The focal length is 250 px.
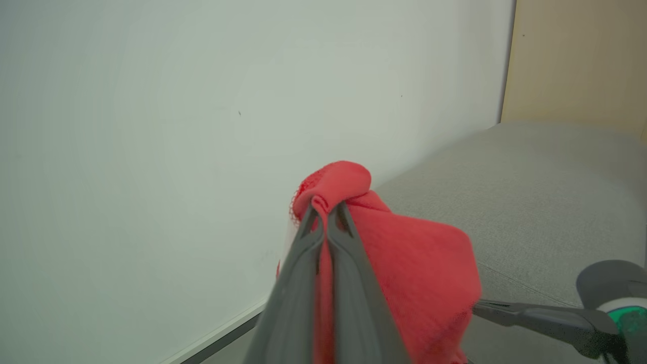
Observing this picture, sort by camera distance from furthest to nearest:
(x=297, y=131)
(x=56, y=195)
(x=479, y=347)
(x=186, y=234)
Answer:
(x=297, y=131) > (x=186, y=234) > (x=479, y=347) > (x=56, y=195)

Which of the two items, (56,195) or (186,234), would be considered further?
(186,234)

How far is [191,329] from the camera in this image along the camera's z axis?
1.938 feet

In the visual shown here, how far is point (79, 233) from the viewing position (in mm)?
414

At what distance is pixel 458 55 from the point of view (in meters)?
0.974

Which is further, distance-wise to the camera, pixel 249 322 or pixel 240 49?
pixel 249 322

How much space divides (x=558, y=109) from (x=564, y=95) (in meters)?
0.071

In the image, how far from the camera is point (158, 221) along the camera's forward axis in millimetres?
490

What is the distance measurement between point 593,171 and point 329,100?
2.343ft

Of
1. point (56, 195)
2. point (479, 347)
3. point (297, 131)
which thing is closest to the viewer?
point (56, 195)

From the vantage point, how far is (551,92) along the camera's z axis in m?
1.155

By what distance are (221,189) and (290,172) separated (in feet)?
0.594

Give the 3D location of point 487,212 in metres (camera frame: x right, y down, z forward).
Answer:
(0.345, 0.041, 0.510)

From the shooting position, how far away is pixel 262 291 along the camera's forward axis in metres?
0.695

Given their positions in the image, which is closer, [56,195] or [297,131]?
[56,195]

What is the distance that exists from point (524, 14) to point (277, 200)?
4.805 feet

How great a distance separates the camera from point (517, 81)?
121.9 centimetres

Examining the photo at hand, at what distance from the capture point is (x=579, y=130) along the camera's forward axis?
0.908 m

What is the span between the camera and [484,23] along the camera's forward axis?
3.378 feet

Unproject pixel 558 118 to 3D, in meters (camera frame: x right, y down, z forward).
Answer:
(1.180, -0.379, 1.177)

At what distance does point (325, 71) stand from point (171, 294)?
25.93 inches

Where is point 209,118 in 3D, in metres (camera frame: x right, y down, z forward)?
(-0.238, -0.156, 0.499)

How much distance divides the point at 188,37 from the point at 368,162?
58.6 centimetres
